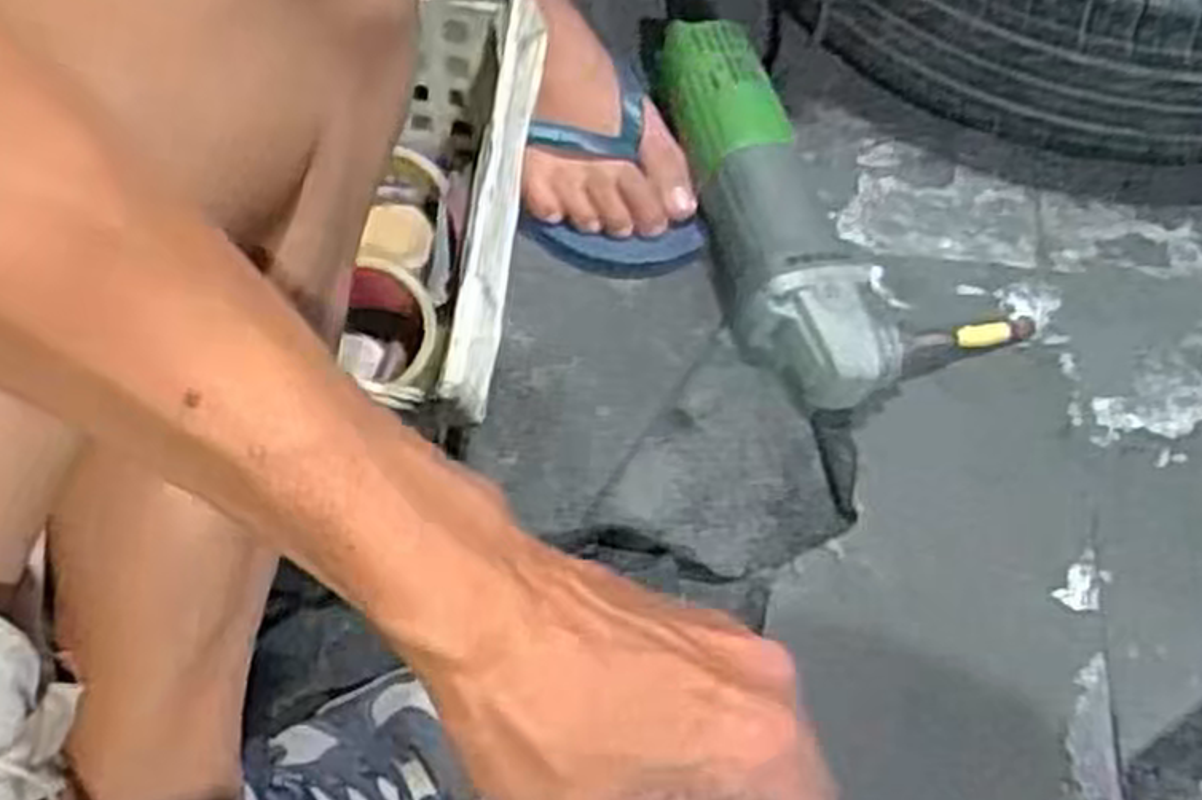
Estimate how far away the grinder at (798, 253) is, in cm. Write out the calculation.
Edges: (667, 24), (995, 351)
Real size ≈ 26.9 cm
Size in pixels = √((995 - 667)² + (351 - 24)²) = 463 px
Focal length ≈ 1240 px
Distance from the camera = focal length · real size / size in pixels = 1240 · 26.9 / 463 = 72.0 cm
